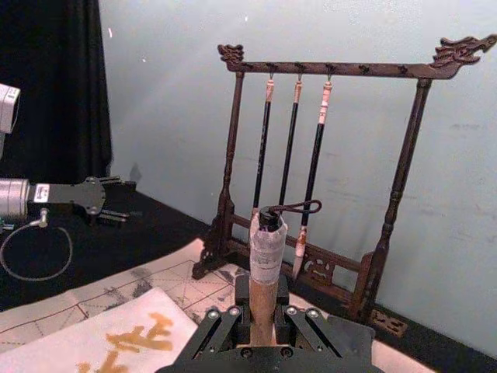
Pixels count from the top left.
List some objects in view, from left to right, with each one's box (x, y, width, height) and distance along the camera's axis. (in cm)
1. white grid mat: [0, 239, 433, 134]; 51.3 cm
2. white paper sheet: [0, 288, 196, 85]; 37.6 cm
3. dark wooden brush stand: [193, 34, 304, 289]; 42.2 cm

